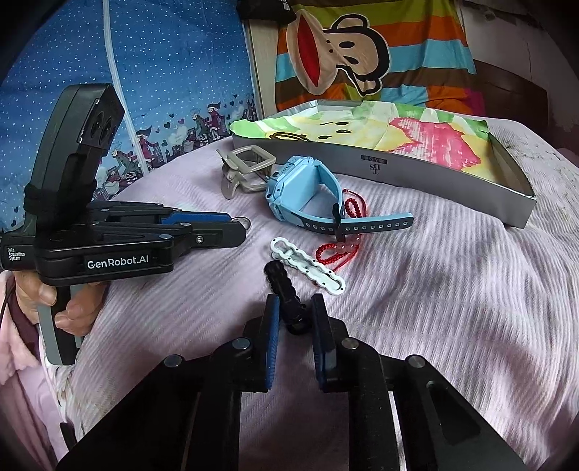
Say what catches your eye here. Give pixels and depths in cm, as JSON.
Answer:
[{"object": "black clip", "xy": [286, 294], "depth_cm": 12.5}, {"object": "white clip", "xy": [308, 266], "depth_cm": 14.2}]

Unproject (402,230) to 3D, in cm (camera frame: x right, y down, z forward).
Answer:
(7.7, -1.0, 14.0)

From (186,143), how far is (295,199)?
2.824ft

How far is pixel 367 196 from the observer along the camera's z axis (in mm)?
171

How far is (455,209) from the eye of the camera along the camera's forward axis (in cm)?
13.3

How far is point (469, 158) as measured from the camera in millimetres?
212

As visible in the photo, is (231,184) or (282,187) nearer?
(282,187)

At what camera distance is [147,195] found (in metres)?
0.21

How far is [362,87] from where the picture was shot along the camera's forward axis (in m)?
1.03

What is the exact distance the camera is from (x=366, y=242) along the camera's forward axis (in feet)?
0.48

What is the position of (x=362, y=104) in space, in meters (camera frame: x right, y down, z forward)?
(0.133, -0.260, 0.341)

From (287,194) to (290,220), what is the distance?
20 mm

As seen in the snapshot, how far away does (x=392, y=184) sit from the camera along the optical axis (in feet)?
0.59

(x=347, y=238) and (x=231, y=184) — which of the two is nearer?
(x=347, y=238)

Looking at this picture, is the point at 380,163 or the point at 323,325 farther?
the point at 380,163

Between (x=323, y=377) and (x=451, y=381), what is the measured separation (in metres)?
0.07

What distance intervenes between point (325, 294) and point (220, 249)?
0.253 ft

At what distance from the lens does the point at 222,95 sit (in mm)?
851
